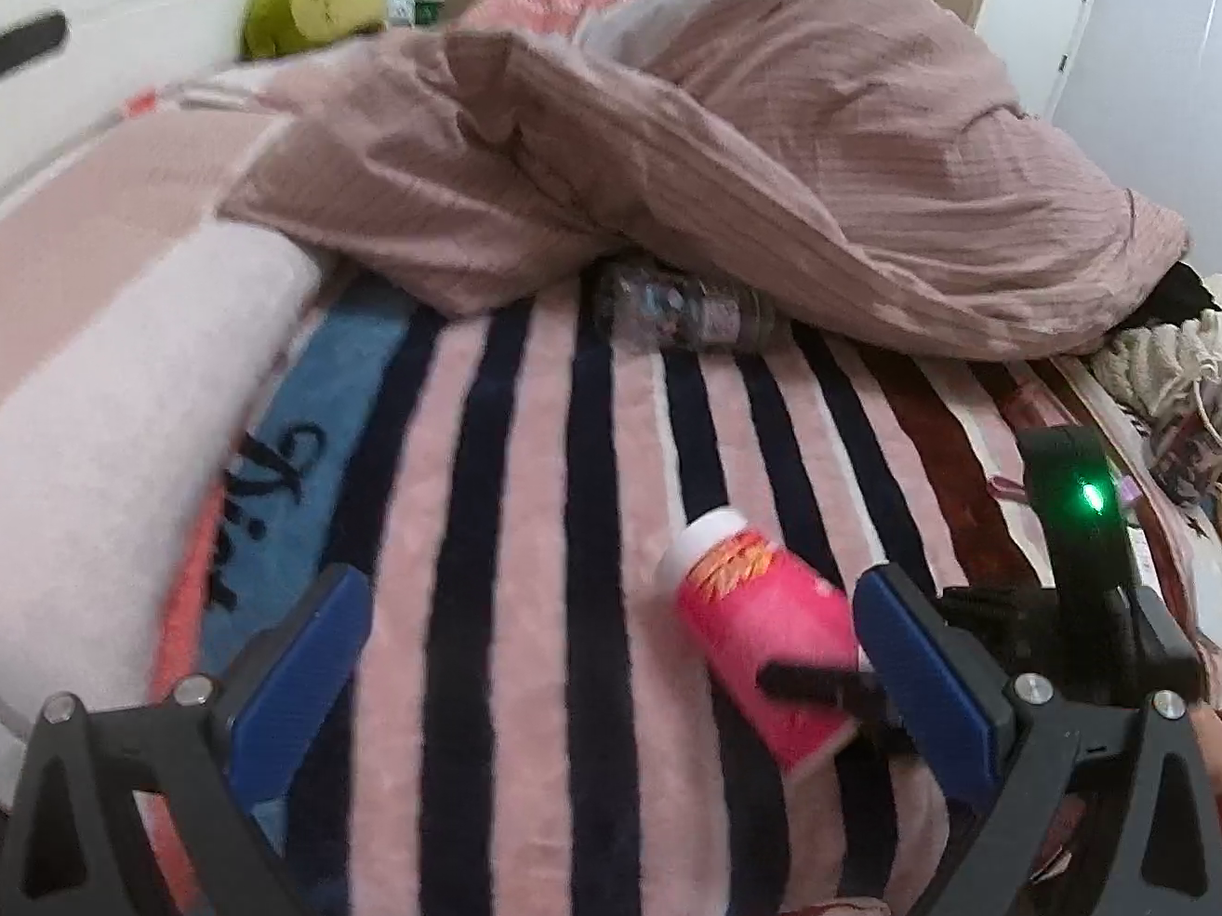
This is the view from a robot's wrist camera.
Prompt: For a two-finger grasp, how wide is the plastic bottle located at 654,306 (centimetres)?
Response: 6.0 centimeters.

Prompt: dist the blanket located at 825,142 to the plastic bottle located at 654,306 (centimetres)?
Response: 24.2 centimeters.

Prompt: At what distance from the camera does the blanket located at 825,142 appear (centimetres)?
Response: 47.3 centimeters.

